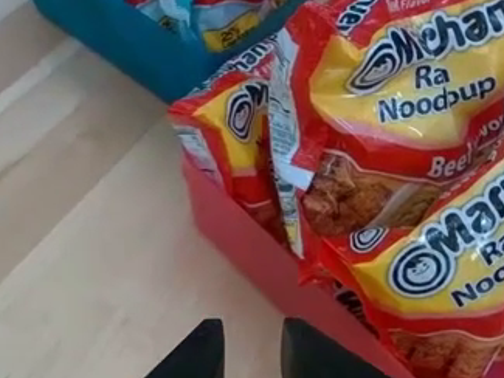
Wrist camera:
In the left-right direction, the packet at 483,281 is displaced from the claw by 9 cm right.
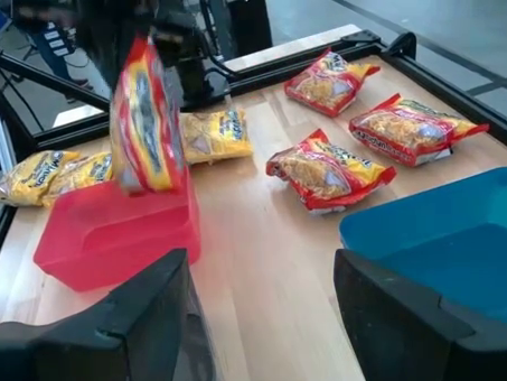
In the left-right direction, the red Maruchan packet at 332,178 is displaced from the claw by 10 cm right.
